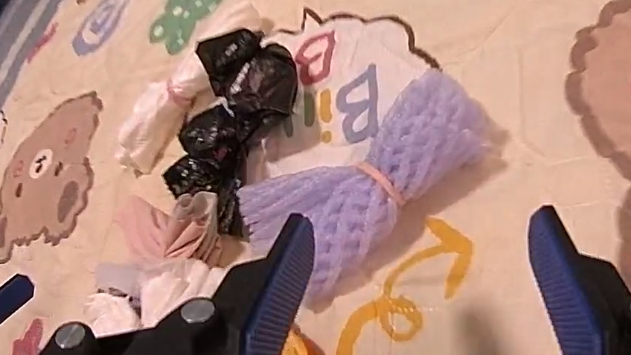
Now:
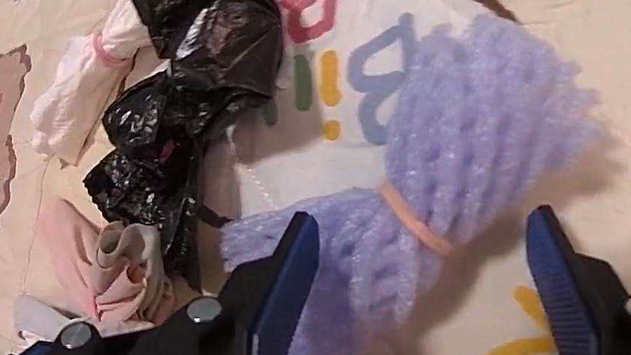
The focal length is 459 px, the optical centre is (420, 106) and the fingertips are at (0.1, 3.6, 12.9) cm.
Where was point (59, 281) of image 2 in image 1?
[134, 251]
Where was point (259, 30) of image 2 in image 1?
[281, 76]
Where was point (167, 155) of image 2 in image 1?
[222, 156]
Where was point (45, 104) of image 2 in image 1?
[129, 128]
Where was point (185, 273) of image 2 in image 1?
[231, 231]
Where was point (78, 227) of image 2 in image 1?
[152, 211]
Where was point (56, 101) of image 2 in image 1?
[138, 126]
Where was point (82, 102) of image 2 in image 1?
[157, 127]
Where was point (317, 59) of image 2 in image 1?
[318, 94]
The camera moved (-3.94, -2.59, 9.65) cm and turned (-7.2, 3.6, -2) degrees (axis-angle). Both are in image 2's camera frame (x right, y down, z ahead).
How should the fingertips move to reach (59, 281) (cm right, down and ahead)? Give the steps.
Match in image 1: (134, 251)
Lens distortion: too large to triangulate
Estimated depth ~ 16.4 cm
Right of the camera ~ -18.1 cm
Down from the camera ~ 8.8 cm
From the fingertips = (right, down, depth) - fingertips = (-18.1, 8.8, 16.4) - (0.1, 3.6, 12.9) = (-18.2, 5.2, 3.5) cm
Would closing now pinch that exact spot? no
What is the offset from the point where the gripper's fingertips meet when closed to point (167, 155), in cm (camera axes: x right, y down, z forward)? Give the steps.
Match in image 1: (222, 156)
Lens distortion: large, but it mostly cancels out here
Corrected for the turn = (222, 156) rotated by (7.2, -3.6, 2) degrees = (187, 91)
Parallax in y = 91 - 155 = -64 px
Pixels from centre = 91 - 106 = -15 px
Depth = (focal length * move down - pixels from centre * move ahead) / parallax = (459 * (-2.59) - (-15) * 9.65) / (-64) = (-1188.81 - (-144.75)) / (-64) = -1044.06 / (-64) = 16.3 cm
Right of the camera ~ -10.2 cm
Down from the camera ~ 2.0 cm
From the fingertips = (right, down, depth) - fingertips = (-10.2, 2.0, 16.3) - (0.1, 3.6, 12.9) = (-10.3, -1.6, 3.4) cm
Would closing now pinch that exact spot? no
